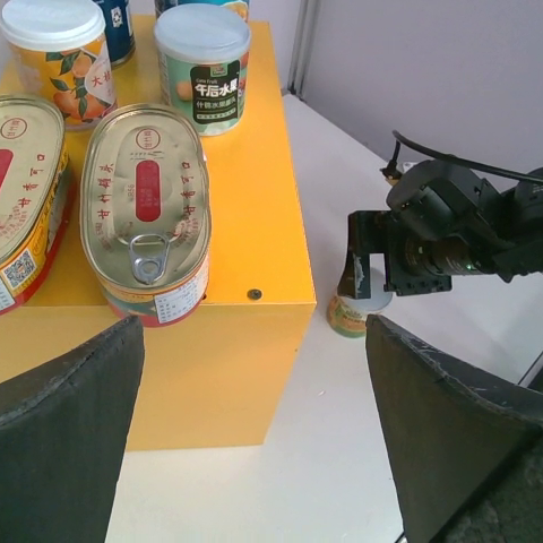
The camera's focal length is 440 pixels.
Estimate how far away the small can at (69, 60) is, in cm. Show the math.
Actual span ≈ 6.2 cm
Opposite edges: (17, 69), (108, 55)
Apparent span = √((108 − 17)² + (69 − 55)²) = 92 px
Depth = focal length × actual span ÷ apparent span = 440 × 6.2 ÷ 92 = 29.7 cm
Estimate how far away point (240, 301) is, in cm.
26.2
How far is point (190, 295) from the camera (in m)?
0.24
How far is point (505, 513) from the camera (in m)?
0.07
